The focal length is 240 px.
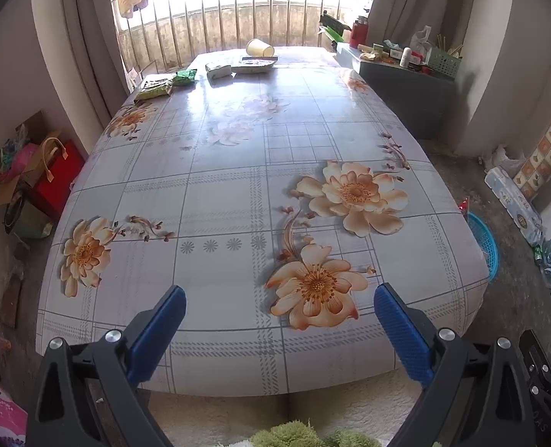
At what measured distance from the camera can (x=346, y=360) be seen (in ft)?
0.553

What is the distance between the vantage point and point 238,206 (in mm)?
258

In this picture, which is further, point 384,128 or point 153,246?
point 384,128

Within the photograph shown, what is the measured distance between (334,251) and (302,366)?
11.2cm

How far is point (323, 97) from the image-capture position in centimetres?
40.8

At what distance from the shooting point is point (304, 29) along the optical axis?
1.578 meters

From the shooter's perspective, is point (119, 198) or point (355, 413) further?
point (119, 198)

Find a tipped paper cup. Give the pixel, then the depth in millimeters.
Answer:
(259, 48), 660 millimeters

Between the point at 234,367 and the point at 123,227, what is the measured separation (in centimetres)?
20.7

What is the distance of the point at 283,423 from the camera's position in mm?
198

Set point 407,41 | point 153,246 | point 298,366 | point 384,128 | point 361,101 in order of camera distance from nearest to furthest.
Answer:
point 298,366 → point 153,246 → point 384,128 → point 361,101 → point 407,41

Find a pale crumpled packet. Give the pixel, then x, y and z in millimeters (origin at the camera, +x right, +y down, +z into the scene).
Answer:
(218,70), at (-138, -369, 472)

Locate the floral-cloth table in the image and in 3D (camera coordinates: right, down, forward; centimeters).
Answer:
(222,193), at (-6.2, -3.5, 27.0)

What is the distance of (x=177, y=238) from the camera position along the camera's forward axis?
9.41 inches

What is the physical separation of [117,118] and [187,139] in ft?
0.862

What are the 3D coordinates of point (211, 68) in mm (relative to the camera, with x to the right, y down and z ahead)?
(-159, -379, 472)

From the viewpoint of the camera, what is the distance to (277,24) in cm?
153.5

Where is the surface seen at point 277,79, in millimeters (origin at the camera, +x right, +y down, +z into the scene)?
(4, -324, 463)

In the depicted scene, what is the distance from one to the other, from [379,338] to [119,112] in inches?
25.72

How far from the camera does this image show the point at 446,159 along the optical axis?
1024 mm
